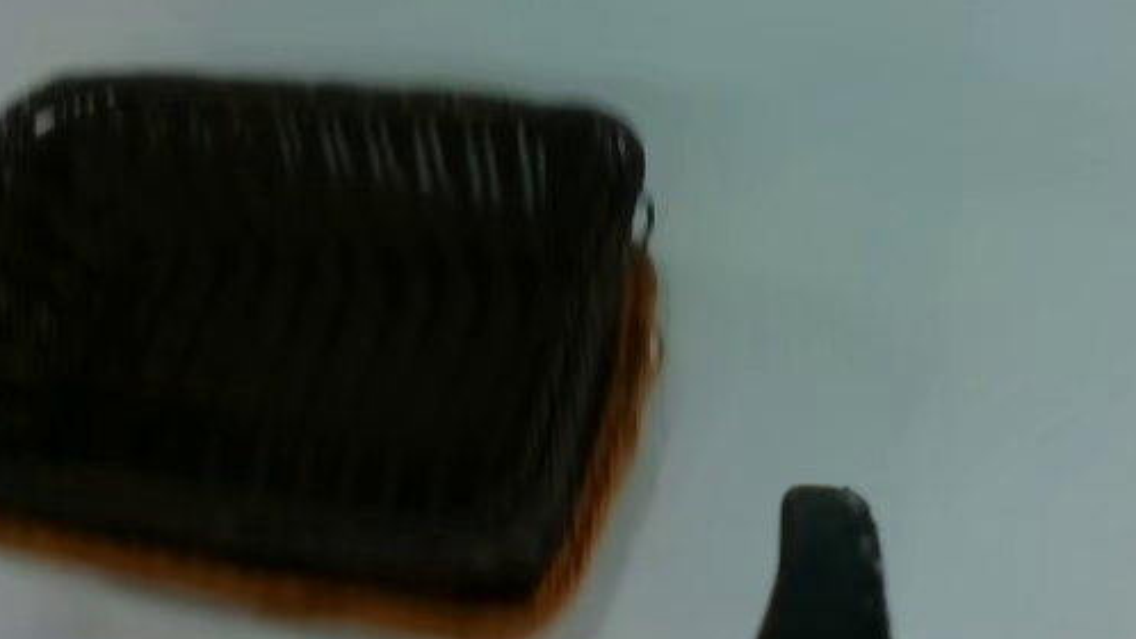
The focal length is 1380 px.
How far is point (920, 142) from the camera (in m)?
0.713
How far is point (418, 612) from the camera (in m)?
0.544
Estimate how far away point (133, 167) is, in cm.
66.2
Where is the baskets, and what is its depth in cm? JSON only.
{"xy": [281, 332], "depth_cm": 67.0}
